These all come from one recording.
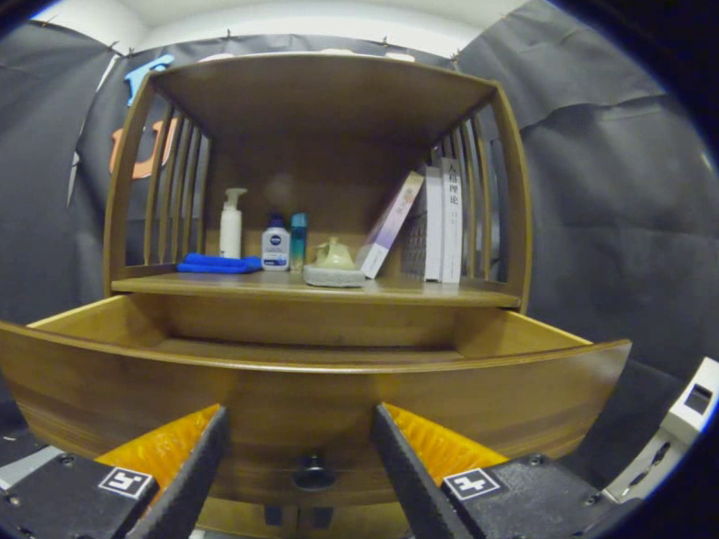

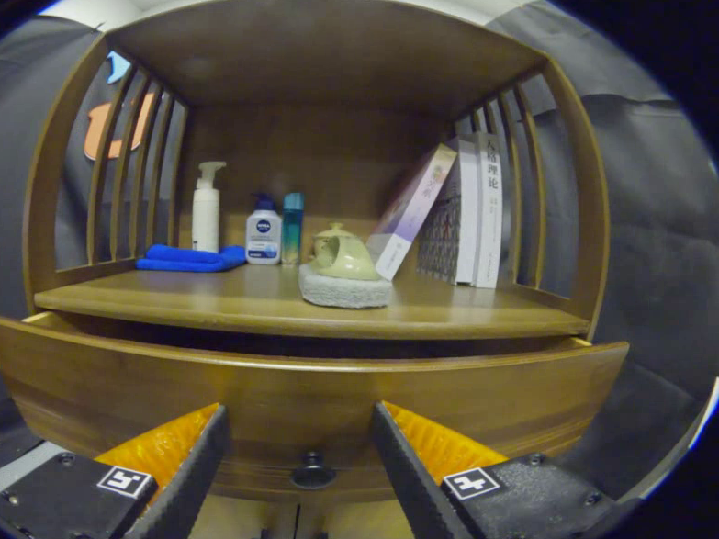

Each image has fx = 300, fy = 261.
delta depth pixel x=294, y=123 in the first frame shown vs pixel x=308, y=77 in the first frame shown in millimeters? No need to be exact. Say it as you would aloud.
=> One hundred eighty-seven millimetres
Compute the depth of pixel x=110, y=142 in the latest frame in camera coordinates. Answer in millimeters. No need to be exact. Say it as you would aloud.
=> Two hundred twenty-nine millimetres
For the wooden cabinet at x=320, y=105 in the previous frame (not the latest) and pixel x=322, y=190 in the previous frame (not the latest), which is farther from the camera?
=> Pixel x=322, y=190 in the previous frame (not the latest)
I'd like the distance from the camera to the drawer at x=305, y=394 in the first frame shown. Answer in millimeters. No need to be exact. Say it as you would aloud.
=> One hundred twenty-six millimetres
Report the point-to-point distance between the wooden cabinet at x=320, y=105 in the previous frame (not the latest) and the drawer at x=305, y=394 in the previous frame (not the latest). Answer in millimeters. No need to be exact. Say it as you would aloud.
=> Five hundred forty-five millimetres
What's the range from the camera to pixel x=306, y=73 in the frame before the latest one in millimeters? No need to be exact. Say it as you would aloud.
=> Three hundred forty-nine millimetres
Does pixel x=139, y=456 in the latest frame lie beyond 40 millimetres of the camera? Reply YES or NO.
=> YES
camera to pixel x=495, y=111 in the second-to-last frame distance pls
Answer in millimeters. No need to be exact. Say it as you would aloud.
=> Three hundred fifty-six millimetres
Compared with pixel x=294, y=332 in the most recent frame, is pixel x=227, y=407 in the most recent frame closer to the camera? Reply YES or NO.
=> YES
